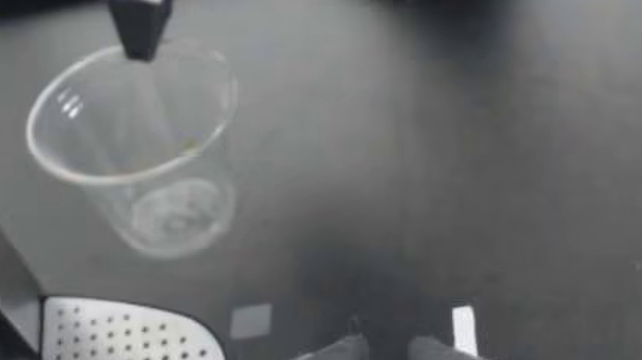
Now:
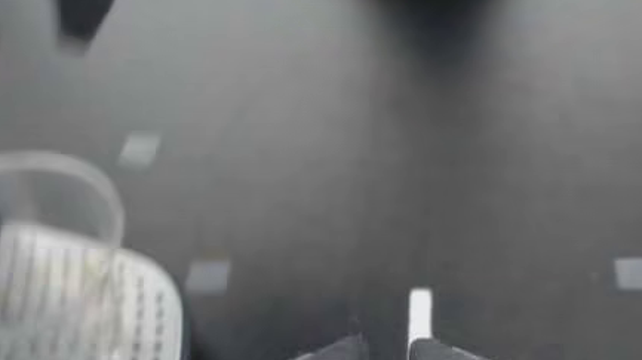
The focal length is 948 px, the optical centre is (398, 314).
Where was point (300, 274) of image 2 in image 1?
[340, 307]
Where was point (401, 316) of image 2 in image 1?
[445, 330]
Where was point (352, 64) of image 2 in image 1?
[372, 81]
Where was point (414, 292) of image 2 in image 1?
[456, 306]
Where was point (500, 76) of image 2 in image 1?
[522, 71]
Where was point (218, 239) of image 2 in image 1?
[258, 281]
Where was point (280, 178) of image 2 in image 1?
[312, 210]
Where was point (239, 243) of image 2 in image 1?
[278, 283]
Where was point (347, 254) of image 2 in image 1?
[385, 279]
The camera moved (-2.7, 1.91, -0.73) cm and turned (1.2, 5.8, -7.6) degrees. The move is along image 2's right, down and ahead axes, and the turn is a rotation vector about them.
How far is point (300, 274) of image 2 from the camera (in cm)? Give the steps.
In image 1: (340, 307)
Lens distortion: small
Without the rotation = (340, 307) rotated by (-1.2, -5.8, 7.6) degrees = (243, 313)
Shift in x = 243 - 300 = -57 px
Pixels from centre = 243 - 398 = -155 px
Depth = (focal length × move right - pixels from centre × move ahead) / shift = (948 × (-2.7) - (-155) × (-0.73)) / (-57) = (-2559.6 - 113.15) / (-57) = -2672.75 / (-57) = 46.9 cm
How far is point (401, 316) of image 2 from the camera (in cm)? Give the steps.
In image 1: (445, 330)
Lens distortion: small
Without the rotation = (445, 330) rotated by (-1.2, -5.8, 7.6) degrees = (345, 350)
Shift in x = 345 - 401 = -56 px
Pixels from centre = 345 - 398 = -53 px
Depth = (focal length × move right - pixels from centre × move ahead) / shift = (948 × (-2.7) - (-53) × (-0.73)) / (-56) = (-2559.6 - 38.69) / (-56) = -2598.29 / (-56) = 46.4 cm
